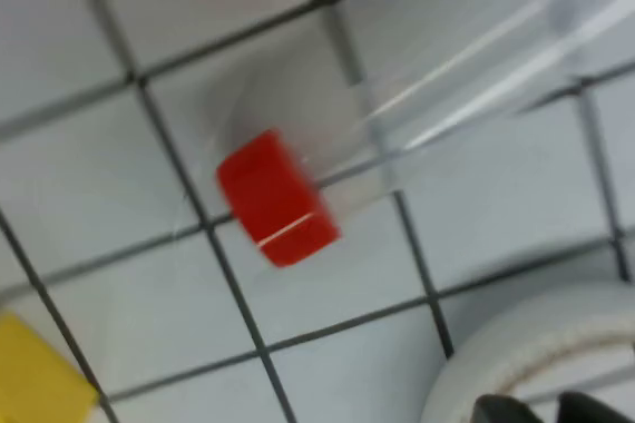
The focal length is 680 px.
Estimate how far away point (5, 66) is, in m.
0.17
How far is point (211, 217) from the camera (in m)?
0.19
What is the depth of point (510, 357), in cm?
17.4
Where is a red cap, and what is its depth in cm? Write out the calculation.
Location: (276, 198)
Edge pixels: (238, 149), (310, 254)
Apparent size = √((310 − 238)² + (254 − 149)²) = 127 px
Real size ≈ 3.0 cm
Depth = focal length × real size ÷ apparent size = 680 × 3.0 ÷ 127 = 16.1 cm
